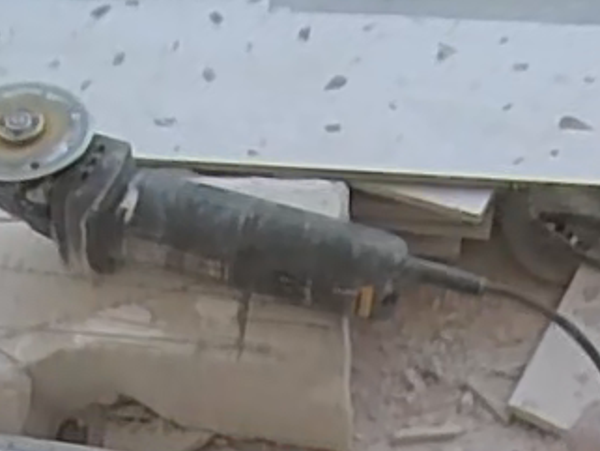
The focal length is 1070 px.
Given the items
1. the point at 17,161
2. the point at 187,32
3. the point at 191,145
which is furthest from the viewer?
the point at 187,32

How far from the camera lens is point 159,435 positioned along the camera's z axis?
70.8 centimetres

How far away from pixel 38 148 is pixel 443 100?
30.7 centimetres

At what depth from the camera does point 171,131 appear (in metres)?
0.79

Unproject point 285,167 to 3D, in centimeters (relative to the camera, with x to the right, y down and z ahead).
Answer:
(-1.1, -4.0, 75.7)

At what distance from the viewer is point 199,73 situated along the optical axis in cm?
83.3

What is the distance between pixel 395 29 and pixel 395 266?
30.1 centimetres

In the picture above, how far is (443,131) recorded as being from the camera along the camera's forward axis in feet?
2.54

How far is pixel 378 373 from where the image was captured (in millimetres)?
755

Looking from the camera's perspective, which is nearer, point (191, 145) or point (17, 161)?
point (17, 161)

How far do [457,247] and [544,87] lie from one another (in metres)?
0.14

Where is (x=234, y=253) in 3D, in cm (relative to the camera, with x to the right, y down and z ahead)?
(-3.9, 1.7, 63.6)

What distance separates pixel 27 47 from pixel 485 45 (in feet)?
1.19

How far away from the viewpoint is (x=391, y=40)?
2.814 ft

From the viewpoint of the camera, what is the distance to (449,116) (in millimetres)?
785

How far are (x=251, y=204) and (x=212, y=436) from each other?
0.17 m

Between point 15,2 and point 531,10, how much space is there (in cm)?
47.0

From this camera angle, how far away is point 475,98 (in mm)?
804

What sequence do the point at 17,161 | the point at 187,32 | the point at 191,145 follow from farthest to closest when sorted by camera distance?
the point at 187,32 → the point at 191,145 → the point at 17,161

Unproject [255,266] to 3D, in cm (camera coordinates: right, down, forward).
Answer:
(-2.7, 2.5, 63.5)

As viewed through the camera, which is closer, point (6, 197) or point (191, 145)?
point (6, 197)

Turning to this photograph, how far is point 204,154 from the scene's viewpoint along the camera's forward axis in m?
0.77
